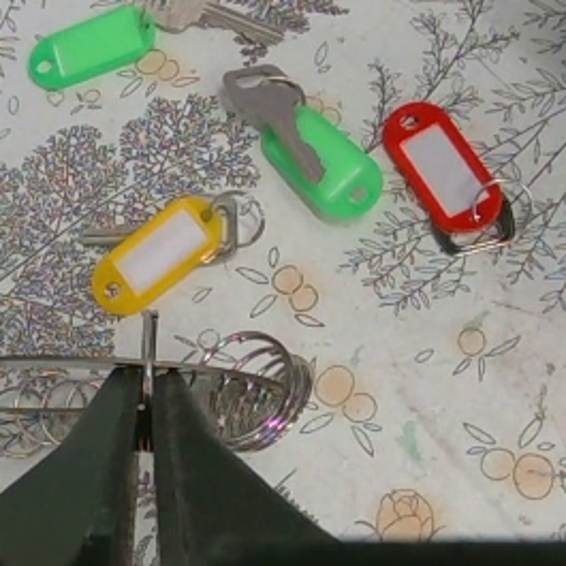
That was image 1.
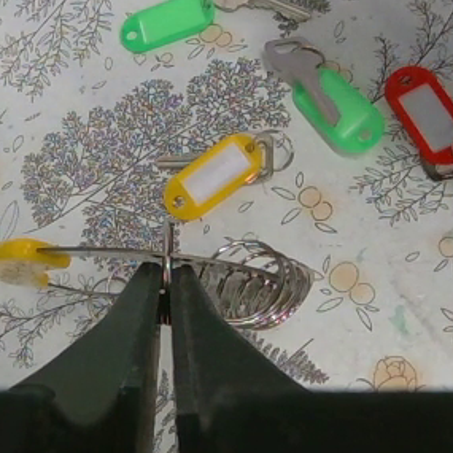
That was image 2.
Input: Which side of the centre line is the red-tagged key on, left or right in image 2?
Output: Right.
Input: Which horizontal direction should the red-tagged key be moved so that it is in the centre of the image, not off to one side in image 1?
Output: Left.
